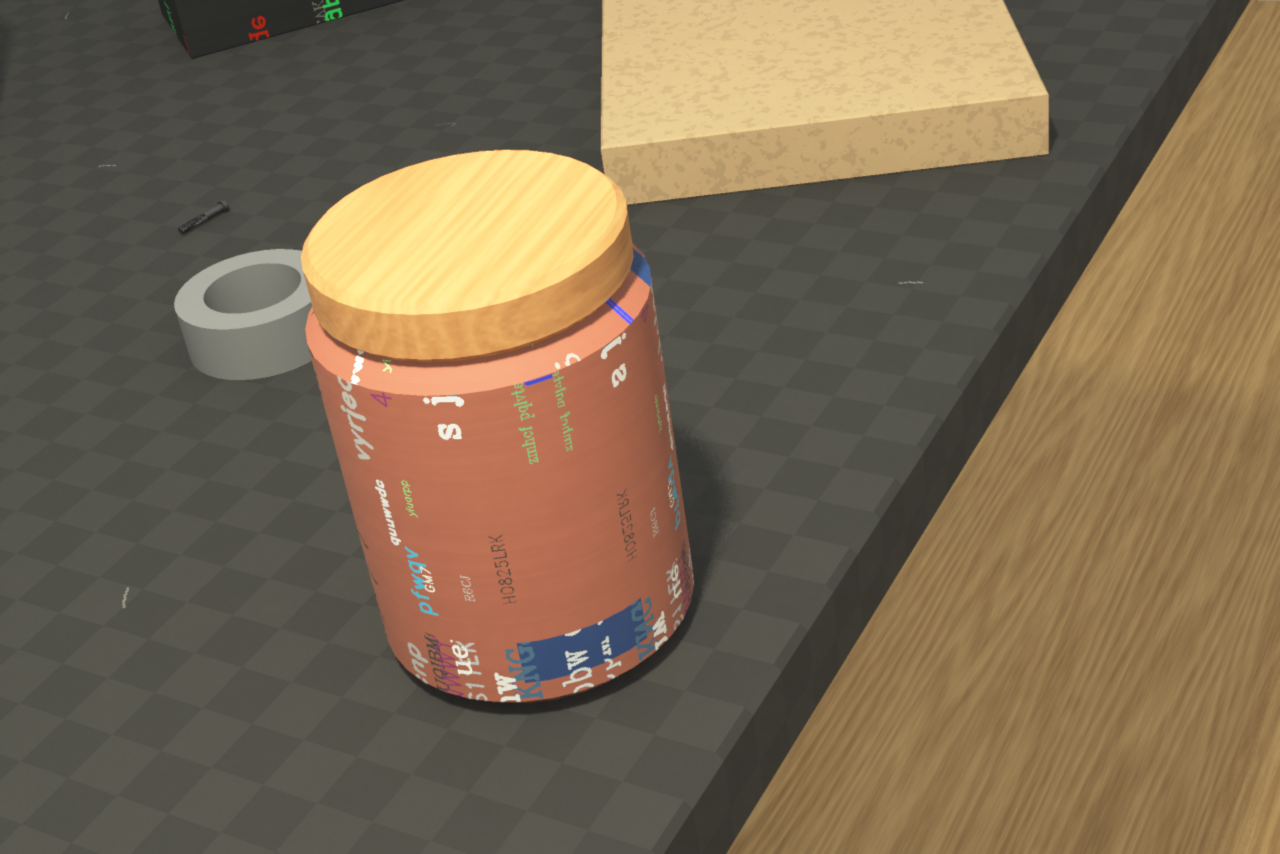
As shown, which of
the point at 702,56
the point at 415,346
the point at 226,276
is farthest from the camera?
the point at 702,56

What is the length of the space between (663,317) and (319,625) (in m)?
0.164

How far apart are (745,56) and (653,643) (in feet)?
1.022

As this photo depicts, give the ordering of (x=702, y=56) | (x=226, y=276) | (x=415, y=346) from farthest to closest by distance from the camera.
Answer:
(x=702, y=56) > (x=226, y=276) > (x=415, y=346)

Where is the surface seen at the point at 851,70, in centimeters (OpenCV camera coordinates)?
(7.6, -12.9, 65.9)

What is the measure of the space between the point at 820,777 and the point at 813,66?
1.138 meters

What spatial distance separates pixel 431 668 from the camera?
435mm

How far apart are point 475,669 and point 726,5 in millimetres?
380

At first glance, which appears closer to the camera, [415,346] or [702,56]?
[415,346]

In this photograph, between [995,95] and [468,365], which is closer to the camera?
[468,365]

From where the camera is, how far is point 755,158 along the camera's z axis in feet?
2.087

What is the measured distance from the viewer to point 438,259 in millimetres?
390

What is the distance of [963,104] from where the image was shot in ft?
2.053

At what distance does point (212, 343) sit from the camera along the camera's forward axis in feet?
1.888

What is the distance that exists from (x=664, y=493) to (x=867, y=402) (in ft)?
0.388

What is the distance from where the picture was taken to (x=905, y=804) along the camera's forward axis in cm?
166.1

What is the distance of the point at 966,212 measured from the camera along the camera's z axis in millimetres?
611

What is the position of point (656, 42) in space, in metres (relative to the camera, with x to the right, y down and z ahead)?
(0.006, -0.148, 0.703)

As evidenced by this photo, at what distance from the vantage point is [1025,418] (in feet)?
6.998

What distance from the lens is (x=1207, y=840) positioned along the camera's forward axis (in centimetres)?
158.2

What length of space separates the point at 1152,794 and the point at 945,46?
1.129 meters

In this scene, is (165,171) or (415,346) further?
(165,171)

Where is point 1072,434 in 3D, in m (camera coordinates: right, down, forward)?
(0.497, 0.009, 2.095)
